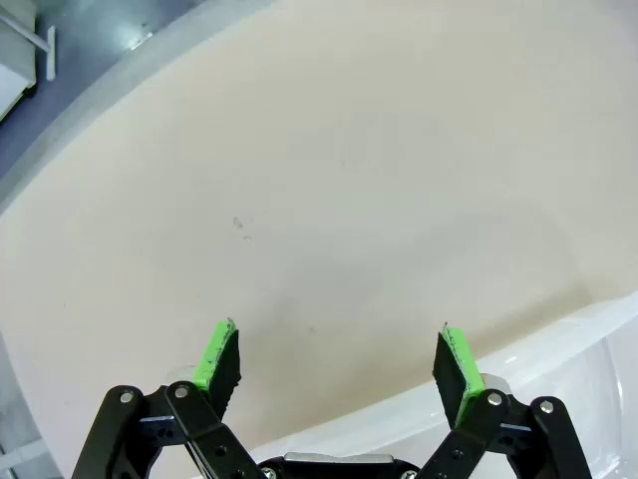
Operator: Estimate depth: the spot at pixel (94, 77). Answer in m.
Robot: The depth is 1.384 metres.
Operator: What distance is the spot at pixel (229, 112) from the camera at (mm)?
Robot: Somewhere near 270 millimetres.
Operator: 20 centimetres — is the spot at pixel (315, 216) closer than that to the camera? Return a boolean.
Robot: false
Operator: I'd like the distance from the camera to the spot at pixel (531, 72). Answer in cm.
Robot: About 23.9 centimetres from the camera.
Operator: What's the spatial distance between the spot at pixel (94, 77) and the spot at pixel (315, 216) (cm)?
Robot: roughly 175.9 centimetres
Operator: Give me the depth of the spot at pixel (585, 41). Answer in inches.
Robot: Estimated at 9.2 inches.
